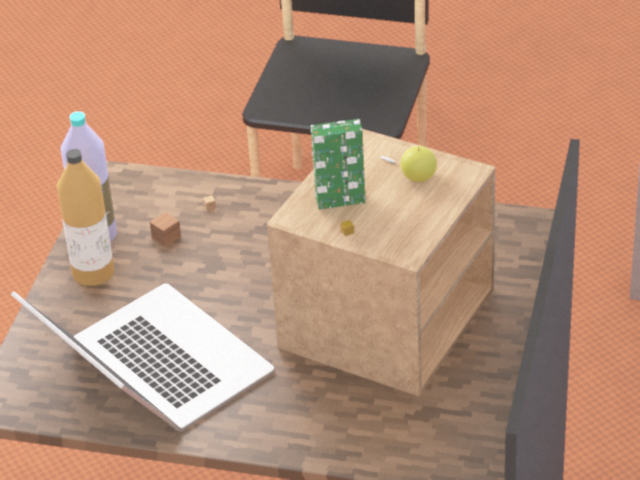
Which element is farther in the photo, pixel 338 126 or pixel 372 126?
pixel 372 126

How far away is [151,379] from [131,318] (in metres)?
0.187

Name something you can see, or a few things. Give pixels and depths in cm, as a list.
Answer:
- laptop (168, 356): 371.7 cm
- cube (165, 229): 397.0 cm

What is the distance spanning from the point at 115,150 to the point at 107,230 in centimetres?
188.4

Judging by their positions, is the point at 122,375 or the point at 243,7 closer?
the point at 122,375

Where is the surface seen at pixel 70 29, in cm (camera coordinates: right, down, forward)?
(-82.6, -69.7, 625.0)

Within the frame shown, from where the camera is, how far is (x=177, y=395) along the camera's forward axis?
3632 millimetres

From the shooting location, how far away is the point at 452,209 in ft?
11.638

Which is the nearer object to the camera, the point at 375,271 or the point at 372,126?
the point at 375,271

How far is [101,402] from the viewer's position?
3646 mm

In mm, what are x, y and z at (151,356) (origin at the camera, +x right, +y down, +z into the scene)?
(-332, 230, 3721)

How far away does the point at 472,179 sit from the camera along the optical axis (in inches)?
142.28

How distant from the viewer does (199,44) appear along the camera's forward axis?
614.5 centimetres

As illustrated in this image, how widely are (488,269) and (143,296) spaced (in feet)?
2.311

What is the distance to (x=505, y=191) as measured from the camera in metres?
5.482

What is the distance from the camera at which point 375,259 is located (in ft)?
11.310

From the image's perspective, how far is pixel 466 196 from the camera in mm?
3575

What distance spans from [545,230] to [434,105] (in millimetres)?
1893
